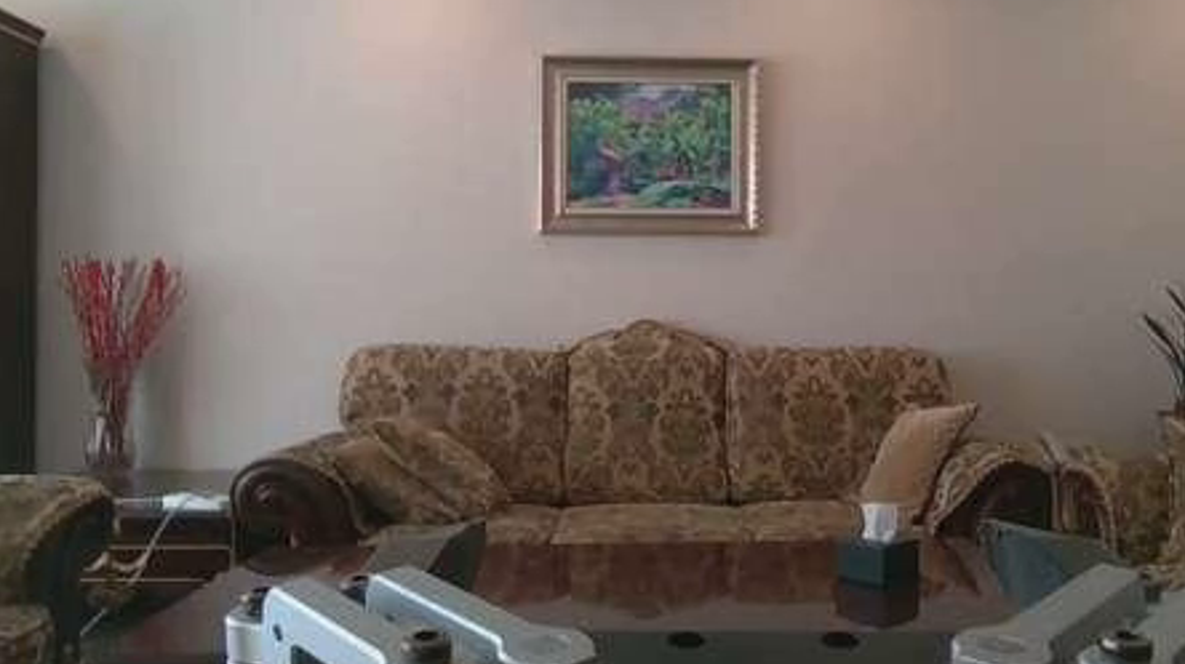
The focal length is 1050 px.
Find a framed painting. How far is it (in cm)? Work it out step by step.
Pixel: (649, 142)
Edges: (543, 145), (759, 145)
Size in pixels = 759 − 543 = 216 px
Physical size ≈ 79.7 cm
Distance = focal length × physical size / size in pixels = 1050 × 79.7 / 216 = 387.4 cm
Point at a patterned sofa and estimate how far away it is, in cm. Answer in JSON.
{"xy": [644, 428], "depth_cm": 352.6}
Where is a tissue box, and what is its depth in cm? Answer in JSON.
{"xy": [882, 556], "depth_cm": 206.4}
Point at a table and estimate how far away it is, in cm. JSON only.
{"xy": [644, 582], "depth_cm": 215.4}
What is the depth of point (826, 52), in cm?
391.4
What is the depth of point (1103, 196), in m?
3.943
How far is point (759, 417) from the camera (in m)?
3.535
